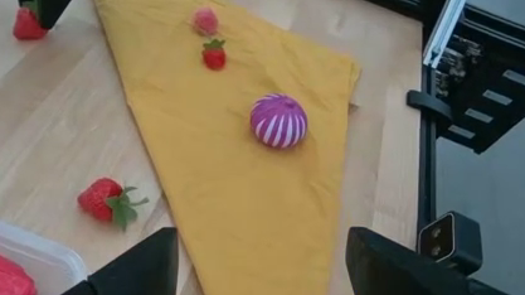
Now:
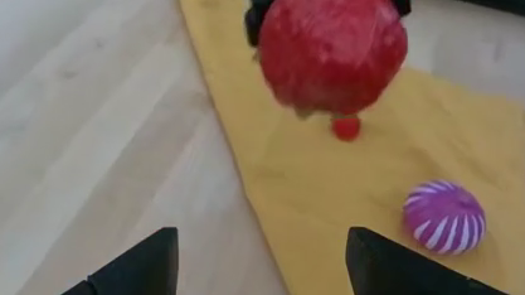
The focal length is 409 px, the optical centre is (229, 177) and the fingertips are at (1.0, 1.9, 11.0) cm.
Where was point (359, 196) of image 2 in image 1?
[219, 108]
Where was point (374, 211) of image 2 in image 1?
[229, 118]
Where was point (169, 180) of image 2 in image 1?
[60, 88]
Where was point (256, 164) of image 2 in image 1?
[137, 78]
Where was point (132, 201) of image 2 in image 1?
[26, 101]
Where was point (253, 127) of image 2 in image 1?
[137, 53]
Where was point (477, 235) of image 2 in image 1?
[299, 131]
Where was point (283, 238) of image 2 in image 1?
[154, 132]
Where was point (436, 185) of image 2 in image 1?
[273, 95]
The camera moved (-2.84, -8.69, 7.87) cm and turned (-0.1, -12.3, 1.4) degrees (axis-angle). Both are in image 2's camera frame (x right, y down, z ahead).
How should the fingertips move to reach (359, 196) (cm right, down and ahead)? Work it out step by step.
Same point in image 1: (219, 108)
Lens distortion: small
Corrected for the turn = (219, 108) rotated by (0.1, 12.3, -1.4) degrees = (306, 105)
Shift in y = 105 - 196 = -91 px
Pixels from centre = 105 - 177 = -72 px
Depth = (focal length * move down - pixels from centre * move ahead) / shift = (409 * (-8.69) - (-72) * 7.87) / (-91) = (-3554.21 - (-566.64)) / (-91) = -2987.57 / (-91) = 32.8 cm
Right of the camera = (x - centre x) * depth / focal length = (359 - 229) * 32.8 / 409 = 10.4 cm
Down from the camera = (y - centre y) * depth / focal length = (196 - 177) * 32.8 / 409 = 1.5 cm
Offset = (right, down, depth) - fingertips = (10.4, 1.5, 32.8) - (1.0, 1.9, 11.0) = (9.4, -0.4, 21.8) cm
Is that point where the fingertips would close? no
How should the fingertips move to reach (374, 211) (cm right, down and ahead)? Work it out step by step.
Same point in image 1: (229, 118)
Lens distortion: small
Corrected for the turn = (229, 118) rotated by (0.1, 12.3, -1.4) degrees = (317, 115)
Shift in y = 115 - 211 = -96 px
Pixels from centre = 115 - 177 = -62 px
Depth = (focal length * move down - pixels from centre * move ahead) / shift = (409 * (-8.69) - (-62) * 7.87) / (-96) = (-3554.21 - (-487.94)) / (-96) = -3066.27 / (-96) = 31.9 cm
Right of the camera = (x - centre x) * depth / focal length = (374 - 229) * 31.9 / 409 = 11.3 cm
Down from the camera = (y - centre y) * depth / focal length = (211 - 177) * 31.9 / 409 = 2.7 cm
Offset = (right, down, depth) - fingertips = (11.3, 2.7, 31.9) - (1.0, 1.9, 11.0) = (10.3, 0.8, 20.9) cm
Is that point where the fingertips would close? no
